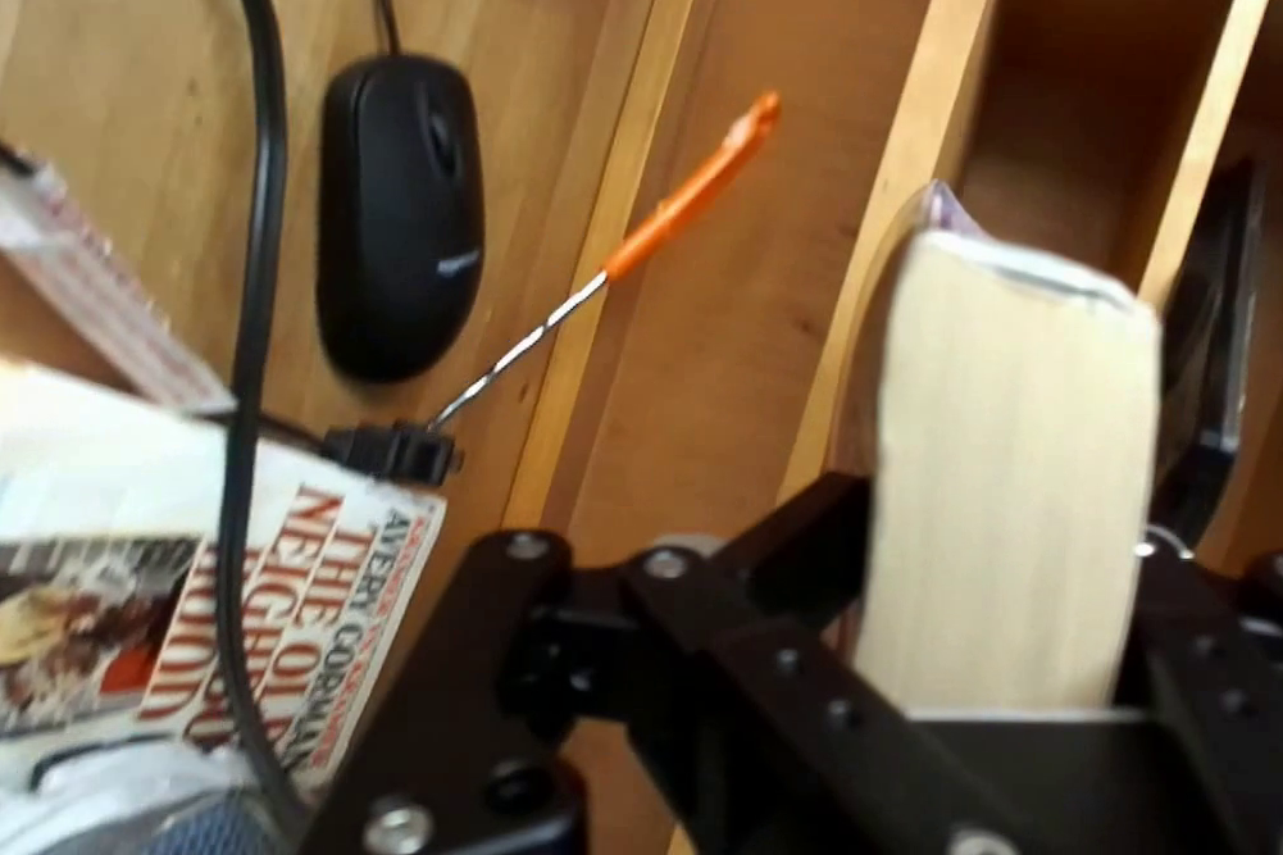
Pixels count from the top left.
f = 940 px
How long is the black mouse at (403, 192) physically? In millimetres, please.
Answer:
That's around 101 millimetres.
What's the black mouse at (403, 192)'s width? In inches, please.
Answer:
I'd put it at 2.0 inches.
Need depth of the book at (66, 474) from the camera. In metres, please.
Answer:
Depth: 0.209 metres.
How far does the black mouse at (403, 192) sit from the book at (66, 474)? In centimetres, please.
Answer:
Roughly 11.5 centimetres.
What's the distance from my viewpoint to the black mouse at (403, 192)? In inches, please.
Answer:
10.9 inches.
